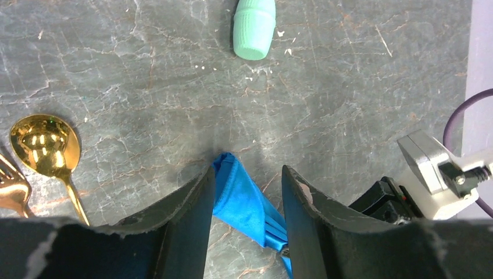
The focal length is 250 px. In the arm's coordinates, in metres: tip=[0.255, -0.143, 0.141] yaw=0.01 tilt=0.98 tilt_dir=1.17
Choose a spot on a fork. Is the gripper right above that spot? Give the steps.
Fork: pixel (15, 189)
Spot straight below the gripper: (182, 156)
Offset right in the picture ≈ -0.131 m
Offset up in the picture ≈ -0.019 m
Picture right, in the arm's axes = (cos(yaw), sin(yaw)) = (cos(0.01), sin(0.01)) = (1.000, 0.010)
Picture up, in the arm's axes = (-sin(yaw), cos(yaw)) = (-0.010, 1.000)
Move = offset right · picture right + offset up · picture up = -0.131 · (1.000, 0.010) + (-0.019) · (-0.010, 1.000) = (-0.131, -0.020) m
Goal = tip + move = (0.255, -0.143) + (-0.131, -0.020) = (0.124, -0.163) m
Distance to move = √((-0.131)² + (-0.020)²) = 0.133 m
Lined up (within 0.02 m)? 0.133 ≥ 0.02, so no
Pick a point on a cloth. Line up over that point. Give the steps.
Cloth: pixel (245, 210)
Spot straight below the gripper: (182, 156)
Offset right in the picture ≈ 0.036 m
Offset up in the picture ≈ -0.044 m
Picture right, in the arm's axes = (cos(yaw), sin(yaw)) = (cos(0.01), sin(0.01)) = (1.000, 0.010)
Picture up, in the arm's axes = (-sin(yaw), cos(yaw)) = (-0.010, 1.000)
Move = offset right · picture right + offset up · picture up = 0.036 · (1.000, 0.010) + (-0.044) · (-0.010, 1.000) = (0.036, -0.044) m
Goal = tip + move = (0.255, -0.143) + (0.036, -0.044) = (0.291, -0.187) m
Distance to move = √(0.036² + (-0.044)²) = 0.057 m
Already lined up (within 0.02 m)? 0.057 ≥ 0.02, so no
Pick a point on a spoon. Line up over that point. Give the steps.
Spoon: pixel (43, 136)
Spot straight below the gripper: (182, 156)
Offset right in the picture ≈ -0.110 m
Offset up in the picture ≈ 0.022 m
Picture right, in the arm's axes = (cos(yaw), sin(yaw)) = (cos(0.01), sin(0.01)) = (1.000, 0.010)
Picture up, in the arm's axes = (-sin(yaw), cos(yaw)) = (-0.010, 1.000)
Move = offset right · picture right + offset up · picture up = -0.110 · (1.000, 0.010) + 0.022 · (-0.010, 1.000) = (-0.110, 0.021) m
Goal = tip + move = (0.255, -0.143) + (-0.110, 0.021) = (0.145, -0.122) m
Distance to move = √((-0.110)² + 0.021²) = 0.112 m
Already lined up (within 0.02 m)? 0.112 ≥ 0.02, so no
